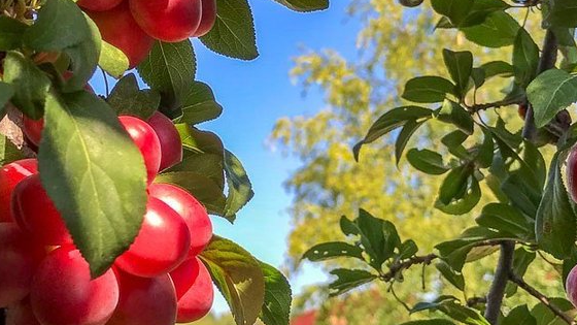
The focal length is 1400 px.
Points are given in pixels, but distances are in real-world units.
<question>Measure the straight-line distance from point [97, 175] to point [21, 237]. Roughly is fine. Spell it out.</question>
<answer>fifty-three millimetres</answer>
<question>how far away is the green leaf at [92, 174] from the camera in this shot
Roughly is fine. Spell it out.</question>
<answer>three hundred eighty-eight millimetres</answer>
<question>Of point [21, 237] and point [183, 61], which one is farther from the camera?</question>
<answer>point [183, 61]</answer>
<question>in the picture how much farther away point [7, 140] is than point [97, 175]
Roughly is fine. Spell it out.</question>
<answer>eighty-eight millimetres</answer>
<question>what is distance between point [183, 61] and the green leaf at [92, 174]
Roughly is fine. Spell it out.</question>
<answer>one hundred forty millimetres</answer>
